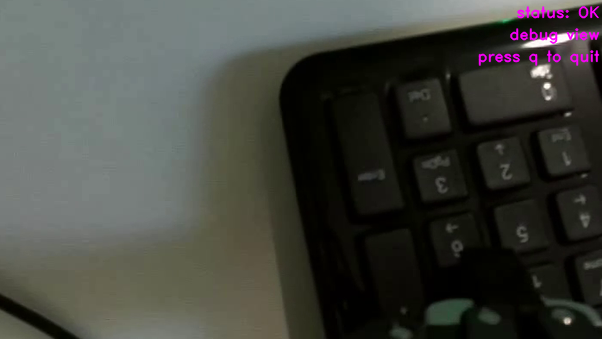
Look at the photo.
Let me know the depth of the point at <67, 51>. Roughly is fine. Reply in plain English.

The range from the camera to the point at <67, 51> is 199 millimeters.

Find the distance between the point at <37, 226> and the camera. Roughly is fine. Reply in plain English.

The depth of the point at <37, 226> is 190 millimeters.

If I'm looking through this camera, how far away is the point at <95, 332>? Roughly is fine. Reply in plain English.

As far as I can tell, the point at <95, 332> is 185 millimeters from the camera.

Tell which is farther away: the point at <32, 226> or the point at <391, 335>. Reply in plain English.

As for the point at <32, 226> and the point at <391, 335>, the farther away is the point at <32, 226>.

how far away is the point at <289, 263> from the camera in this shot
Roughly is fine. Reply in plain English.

The point at <289, 263> lies at roughly 190 millimeters from the camera.

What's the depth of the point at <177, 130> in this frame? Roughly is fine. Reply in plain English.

The point at <177, 130> appears at a camera distance of 196 millimeters.

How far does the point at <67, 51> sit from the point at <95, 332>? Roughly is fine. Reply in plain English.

The point at <95, 332> and the point at <67, 51> are 83 millimeters apart.

